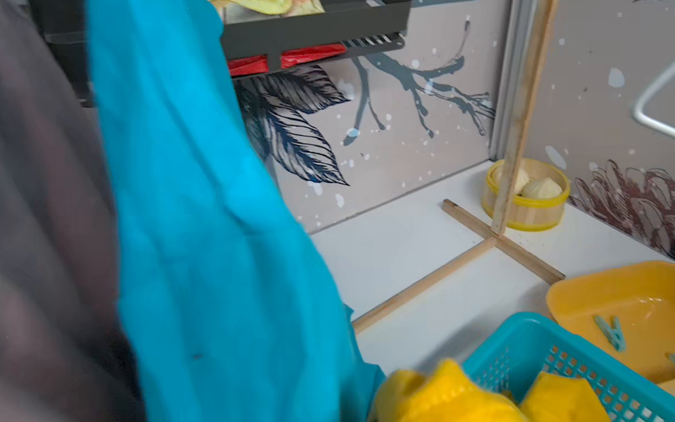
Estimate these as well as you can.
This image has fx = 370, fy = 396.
the surface at <564, 115> camera distance: 76 cm
the surface at <260, 57> depth (from camera): 44 cm
the surface at <389, 127> observed depth: 78 cm
the surface at <278, 90> camera depth: 65 cm
